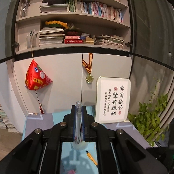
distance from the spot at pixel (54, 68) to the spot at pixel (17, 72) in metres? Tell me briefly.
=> It comes to 0.295 m.
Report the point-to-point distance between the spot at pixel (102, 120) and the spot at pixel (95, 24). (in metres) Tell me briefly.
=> Just about 0.853 m.
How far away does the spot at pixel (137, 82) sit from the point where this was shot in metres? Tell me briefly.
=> That's 0.805 m.
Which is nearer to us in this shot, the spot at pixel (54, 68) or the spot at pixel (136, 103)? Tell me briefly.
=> Closer: the spot at pixel (54, 68)
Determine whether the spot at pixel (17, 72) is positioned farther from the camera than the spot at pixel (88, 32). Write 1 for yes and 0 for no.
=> 0
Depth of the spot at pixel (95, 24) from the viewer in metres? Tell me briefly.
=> Somewhere near 0.654 m.
